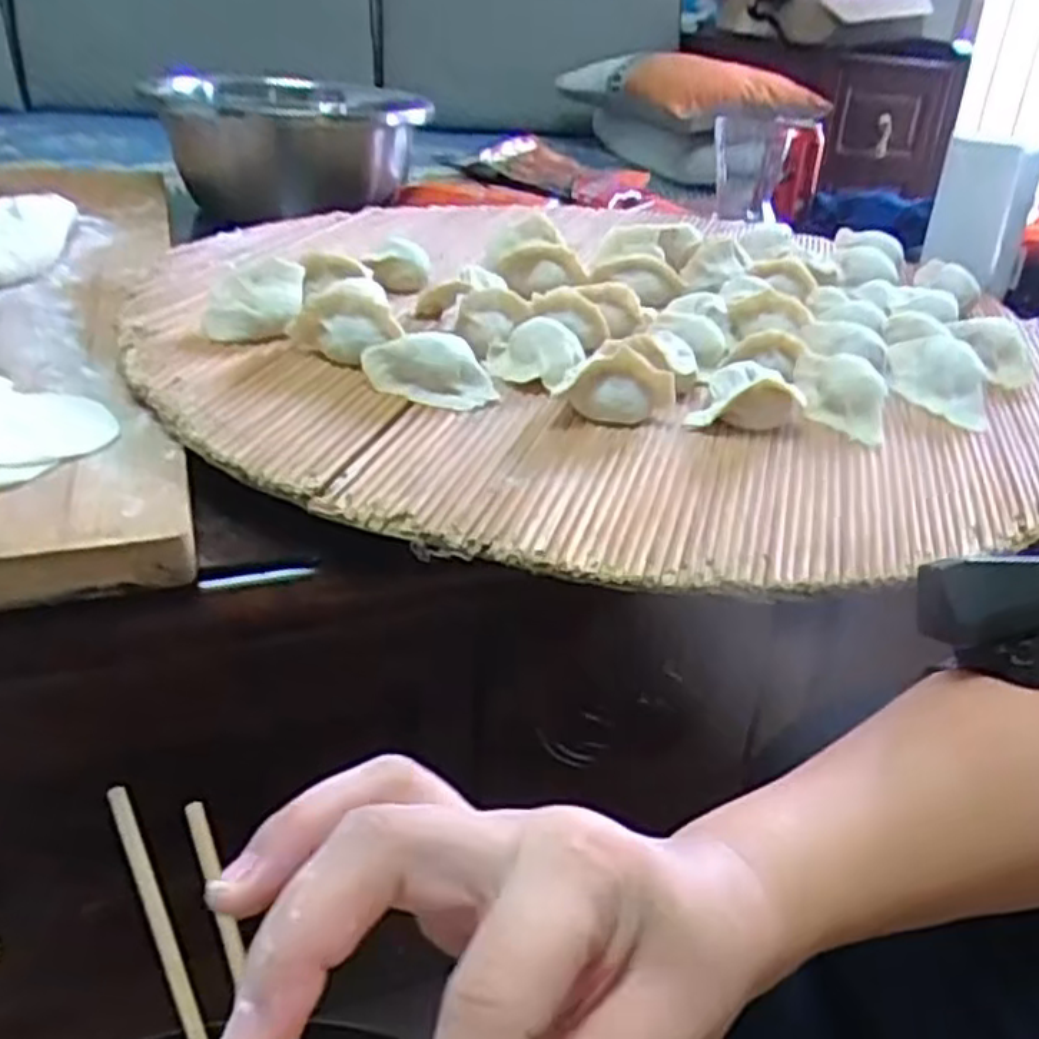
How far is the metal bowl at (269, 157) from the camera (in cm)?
93.4
